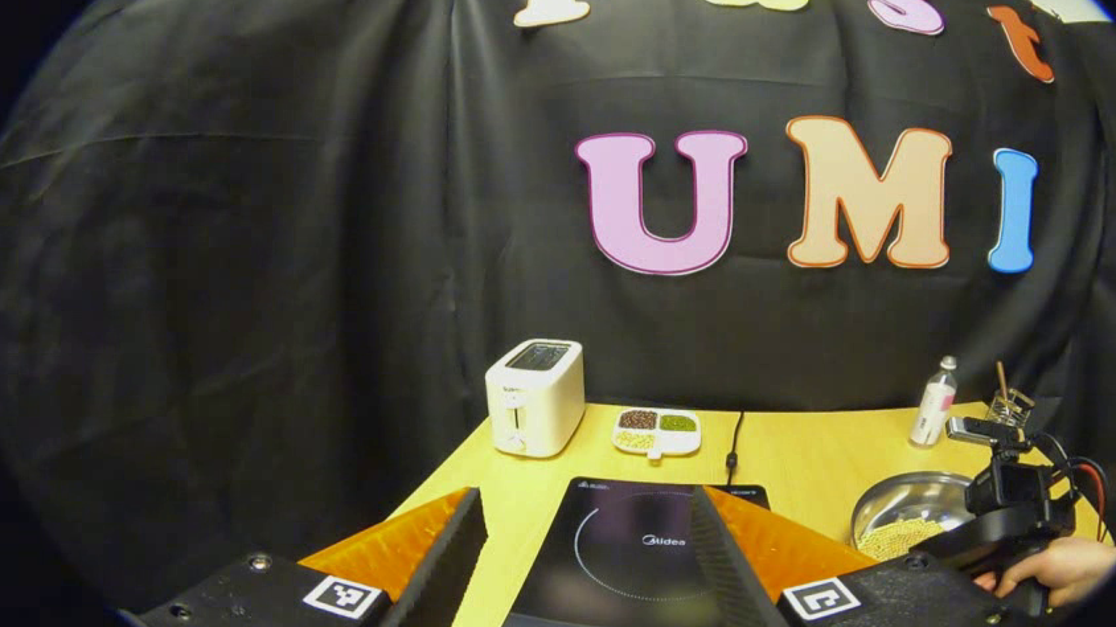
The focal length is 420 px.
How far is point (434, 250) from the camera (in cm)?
86.4
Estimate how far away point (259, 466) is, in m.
0.444
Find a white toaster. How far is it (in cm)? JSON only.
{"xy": [534, 396], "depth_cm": 62.3}
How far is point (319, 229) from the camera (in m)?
0.562
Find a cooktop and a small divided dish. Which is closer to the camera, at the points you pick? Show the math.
Cooktop: at (616, 578), depth ≈ 34.8 cm
Small divided dish: at (656, 429), depth ≈ 73.8 cm
Comparison: 34.8 < 73.8
Closer to the camera: cooktop
